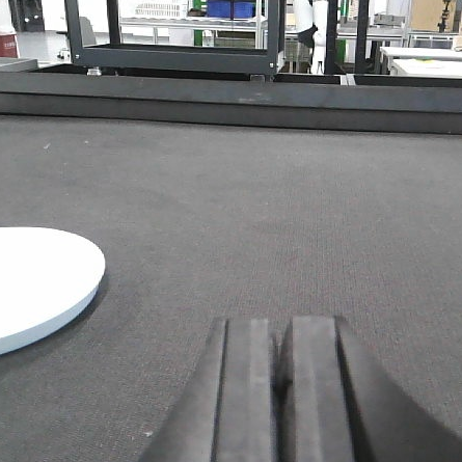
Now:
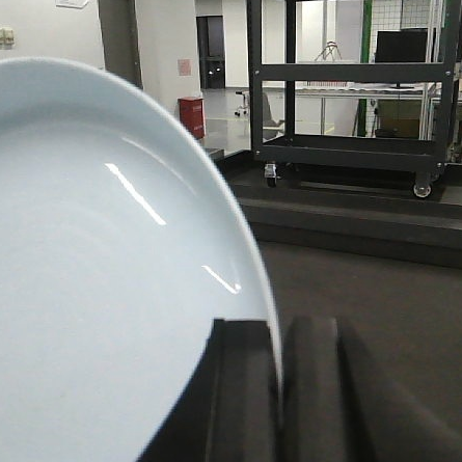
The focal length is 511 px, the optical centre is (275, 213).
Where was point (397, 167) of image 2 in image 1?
[231, 69]
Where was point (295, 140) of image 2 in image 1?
[122, 49]
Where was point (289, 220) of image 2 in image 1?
[111, 90]
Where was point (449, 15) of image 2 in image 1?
out of view
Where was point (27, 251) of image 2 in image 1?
out of view
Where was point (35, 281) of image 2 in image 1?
out of view
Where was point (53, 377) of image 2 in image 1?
out of view
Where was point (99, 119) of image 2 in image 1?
out of view
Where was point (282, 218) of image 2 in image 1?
[104, 88]
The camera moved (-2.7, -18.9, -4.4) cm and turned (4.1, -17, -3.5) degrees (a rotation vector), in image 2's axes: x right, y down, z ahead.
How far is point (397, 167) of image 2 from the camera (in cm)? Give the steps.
Match in image 1: (231, 69)
Lens distortion: small
Corrected for the turn = (231, 69) rotated by (-4.1, 17, 3.5) degrees = (392, 108)
Shift in y = 108 - 167 = -59 px
Pixels from centre = 108 - 213 = -105 px
Depth = (focal length × move down - pixels from centre × move ahead) / shift = (511 × (-18.9) - (-105) × (-4.4)) / (-59) = (-9657.9 - 462) / (-59) = -10119.9 / (-59) = 171.5 cm
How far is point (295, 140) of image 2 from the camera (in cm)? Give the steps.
Match in image 1: (122, 49)
Lens distortion: small
Corrected for the turn = (122, 49) rotated by (-4.1, 17, 3.5) degrees = (288, 90)
Shift in y = 90 - 140 = -50 px
Pixels from centre = 90 - 213 = -123 px
Depth = (focal length × move down - pixels from centre × move ahead) / shift = (511 × (-18.9) - (-123) × (-4.4)) / (-50) = (-9657.9 - 541.2) / (-50) = -10199.1 / (-50) = 204.0 cm
